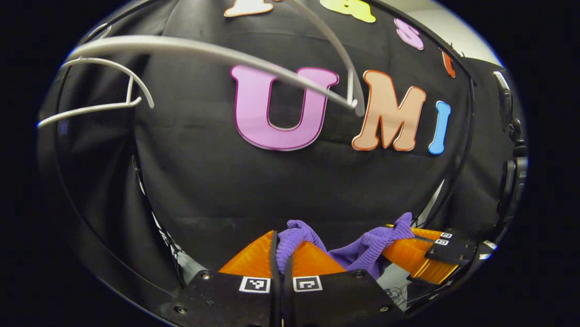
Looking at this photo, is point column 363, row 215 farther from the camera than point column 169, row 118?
yes
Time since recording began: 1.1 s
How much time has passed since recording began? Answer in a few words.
1.1 s
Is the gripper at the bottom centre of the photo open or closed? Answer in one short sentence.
The gripper looks closed, with its two fingers close together.
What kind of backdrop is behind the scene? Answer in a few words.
Black fabric-like backdrop
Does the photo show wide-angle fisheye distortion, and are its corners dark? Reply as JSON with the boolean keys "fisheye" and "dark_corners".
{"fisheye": true, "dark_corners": true}
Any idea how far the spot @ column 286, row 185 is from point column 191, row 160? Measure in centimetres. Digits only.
31.0
